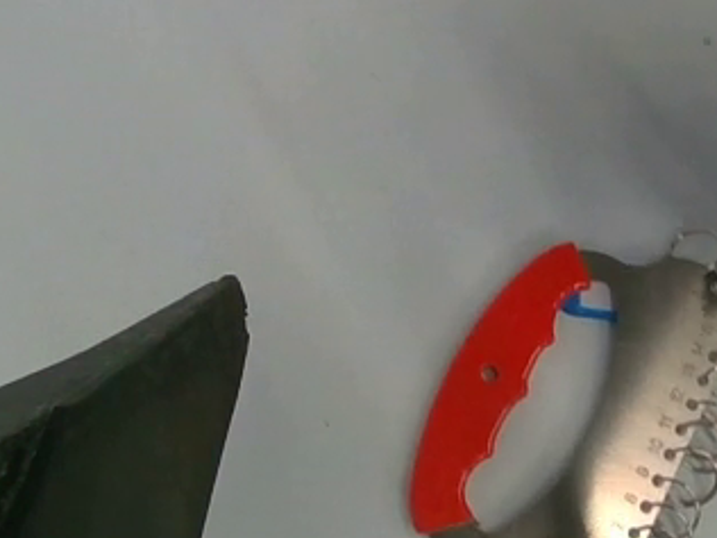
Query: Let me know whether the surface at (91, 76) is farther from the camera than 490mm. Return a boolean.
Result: false
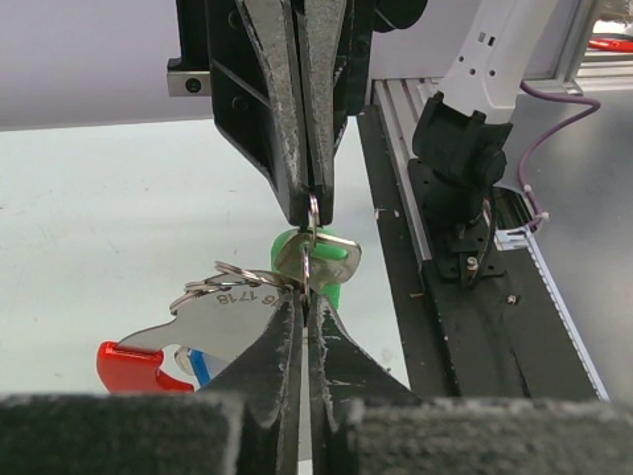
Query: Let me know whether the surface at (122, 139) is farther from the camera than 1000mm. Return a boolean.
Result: false
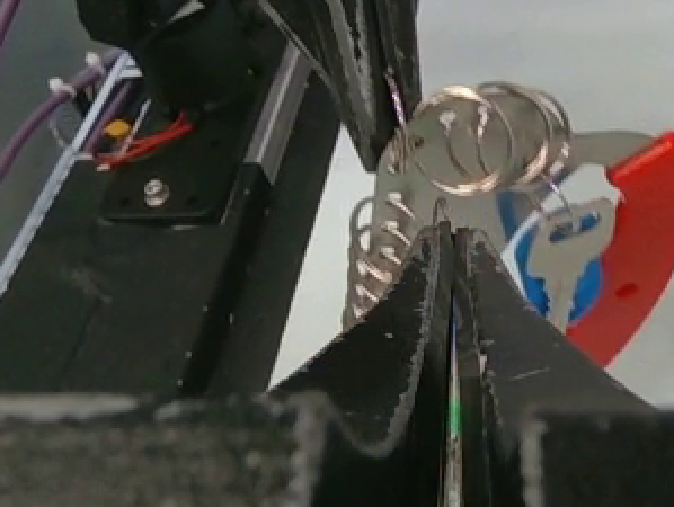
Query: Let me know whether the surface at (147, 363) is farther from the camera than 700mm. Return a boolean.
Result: false
